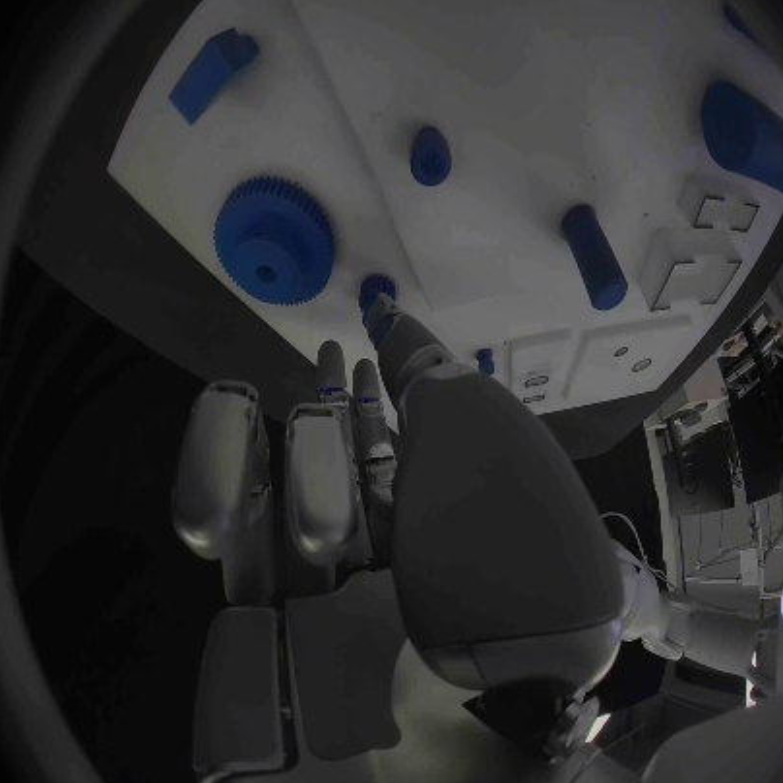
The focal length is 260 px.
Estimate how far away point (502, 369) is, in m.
0.234
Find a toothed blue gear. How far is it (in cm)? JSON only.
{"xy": [266, 235], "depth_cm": 9.1}
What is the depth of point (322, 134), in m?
0.075
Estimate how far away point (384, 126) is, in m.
0.068
